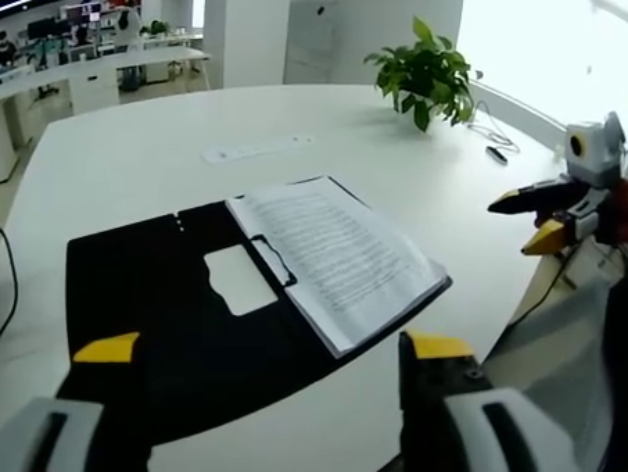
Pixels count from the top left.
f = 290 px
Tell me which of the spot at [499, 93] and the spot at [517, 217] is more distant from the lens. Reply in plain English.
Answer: As for the spot at [499, 93] and the spot at [517, 217], the farther away is the spot at [499, 93].
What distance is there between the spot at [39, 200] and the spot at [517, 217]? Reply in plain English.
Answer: The Euclidean distance from the spot at [39, 200] to the spot at [517, 217] measures 41.5 inches.
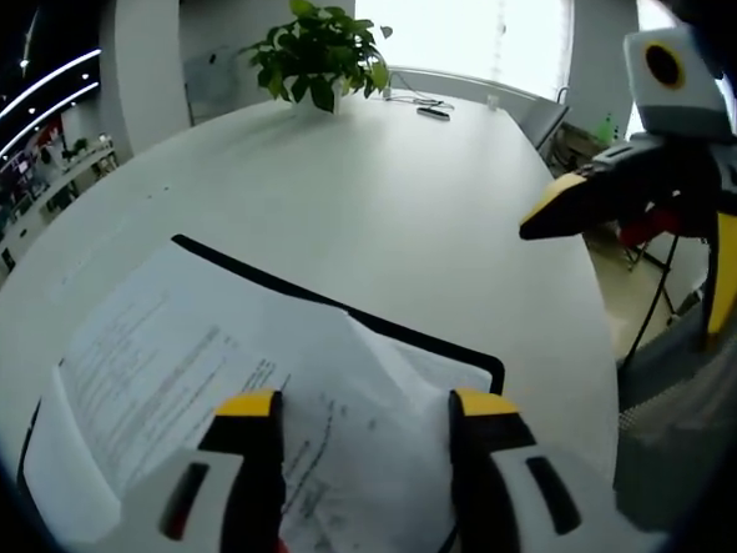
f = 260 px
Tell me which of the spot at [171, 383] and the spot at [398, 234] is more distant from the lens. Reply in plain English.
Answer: As for the spot at [171, 383] and the spot at [398, 234], the farther away is the spot at [398, 234].
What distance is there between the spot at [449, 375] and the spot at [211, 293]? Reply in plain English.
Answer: The Euclidean distance from the spot at [449, 375] to the spot at [211, 293] measures 6.6 inches.
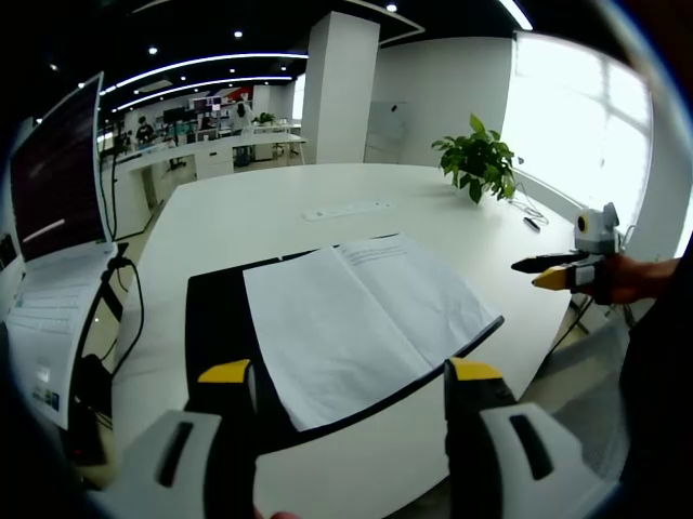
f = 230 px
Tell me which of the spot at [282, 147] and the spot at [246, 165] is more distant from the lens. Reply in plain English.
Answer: As for the spot at [282, 147] and the spot at [246, 165], the farther away is the spot at [282, 147].
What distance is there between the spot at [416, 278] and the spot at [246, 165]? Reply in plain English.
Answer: The Euclidean distance from the spot at [416, 278] to the spot at [246, 165] measures 179.9 inches.
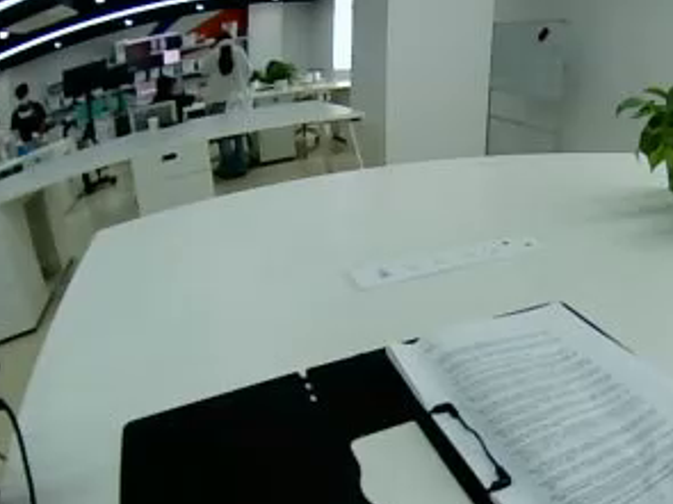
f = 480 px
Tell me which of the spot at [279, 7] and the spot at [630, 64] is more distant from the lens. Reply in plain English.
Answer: As for the spot at [279, 7] and the spot at [630, 64], the farther away is the spot at [279, 7].
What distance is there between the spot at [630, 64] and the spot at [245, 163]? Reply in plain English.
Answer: The Euclidean distance from the spot at [630, 64] to the spot at [245, 163] measures 137.1 inches.
